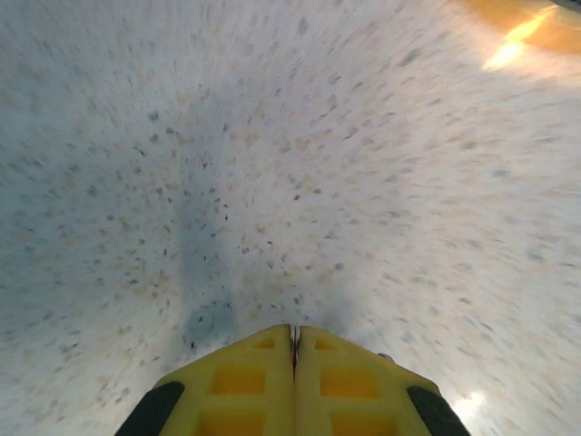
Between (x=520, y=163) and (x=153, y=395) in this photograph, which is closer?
(x=153, y=395)

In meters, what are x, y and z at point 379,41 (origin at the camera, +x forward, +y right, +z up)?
(0.148, 0.037, 0.074)

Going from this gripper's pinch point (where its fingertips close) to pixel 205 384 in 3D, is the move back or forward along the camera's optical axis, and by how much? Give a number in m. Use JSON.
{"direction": "back", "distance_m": 0.029}

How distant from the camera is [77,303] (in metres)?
0.137

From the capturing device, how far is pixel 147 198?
14.1cm

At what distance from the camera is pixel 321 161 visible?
144mm

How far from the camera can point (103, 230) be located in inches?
5.49

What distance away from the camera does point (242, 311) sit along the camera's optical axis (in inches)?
5.45

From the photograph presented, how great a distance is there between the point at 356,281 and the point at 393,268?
0.052ft

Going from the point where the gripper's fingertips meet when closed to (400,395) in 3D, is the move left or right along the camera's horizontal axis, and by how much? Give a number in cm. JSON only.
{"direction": "right", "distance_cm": 1.8}

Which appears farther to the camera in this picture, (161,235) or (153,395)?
(161,235)

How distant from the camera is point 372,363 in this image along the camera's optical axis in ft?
0.232

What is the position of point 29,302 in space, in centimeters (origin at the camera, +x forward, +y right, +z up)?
(13.7, -10.2, -3.3)

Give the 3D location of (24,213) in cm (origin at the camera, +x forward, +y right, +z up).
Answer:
(13.9, -10.6, 0.2)

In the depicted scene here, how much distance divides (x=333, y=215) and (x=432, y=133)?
5.4 centimetres

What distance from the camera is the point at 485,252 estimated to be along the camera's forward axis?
0.467 ft

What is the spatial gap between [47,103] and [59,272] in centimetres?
6.9

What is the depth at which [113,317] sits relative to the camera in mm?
137

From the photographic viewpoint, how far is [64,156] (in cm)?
14.1

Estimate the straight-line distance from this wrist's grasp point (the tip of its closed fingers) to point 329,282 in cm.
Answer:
5.0

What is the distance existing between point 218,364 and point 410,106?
125mm

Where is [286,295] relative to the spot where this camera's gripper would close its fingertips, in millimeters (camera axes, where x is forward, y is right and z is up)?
(46, -3, 4)

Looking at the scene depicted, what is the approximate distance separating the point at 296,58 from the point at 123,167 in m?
0.084

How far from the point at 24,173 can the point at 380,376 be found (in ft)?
0.499

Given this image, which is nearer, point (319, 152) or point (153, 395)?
point (153, 395)
